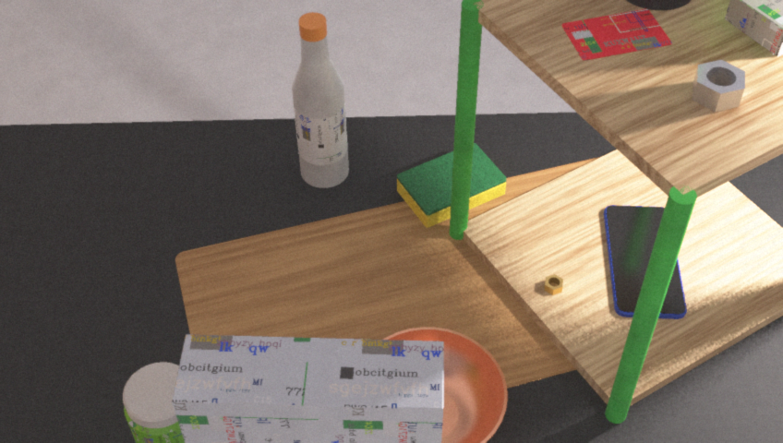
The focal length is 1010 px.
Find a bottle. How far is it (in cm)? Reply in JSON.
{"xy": [319, 108], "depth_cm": 113.9}
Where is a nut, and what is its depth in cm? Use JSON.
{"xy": [556, 281], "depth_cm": 111.4}
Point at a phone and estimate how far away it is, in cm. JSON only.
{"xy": [633, 257], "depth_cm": 113.0}
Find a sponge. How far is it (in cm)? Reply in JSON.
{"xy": [435, 185], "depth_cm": 119.9}
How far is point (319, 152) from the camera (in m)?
1.19
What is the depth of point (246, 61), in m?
2.52
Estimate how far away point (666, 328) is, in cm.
107.7
